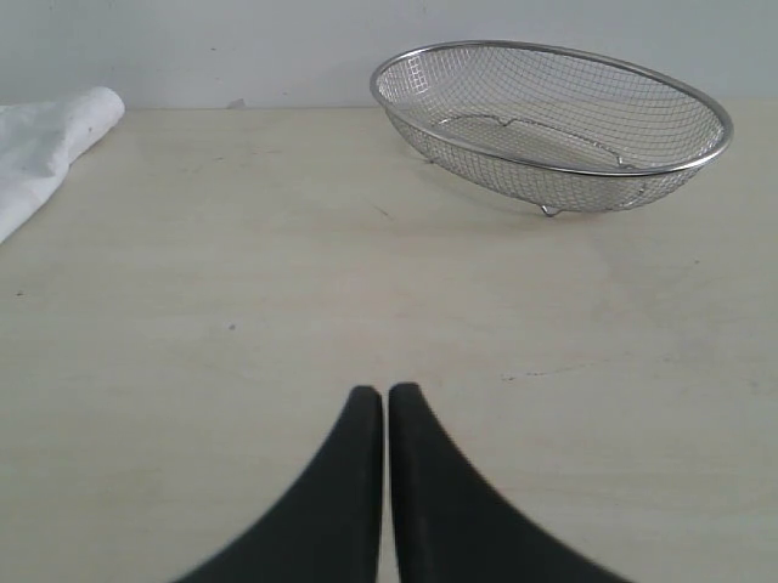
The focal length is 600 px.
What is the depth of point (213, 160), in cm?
58.5
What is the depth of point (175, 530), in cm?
27.8
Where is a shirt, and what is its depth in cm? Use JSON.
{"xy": [50, 140], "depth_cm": 56.9}
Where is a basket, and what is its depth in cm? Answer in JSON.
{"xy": [553, 120], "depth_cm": 62.9}
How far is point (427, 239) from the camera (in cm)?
46.5
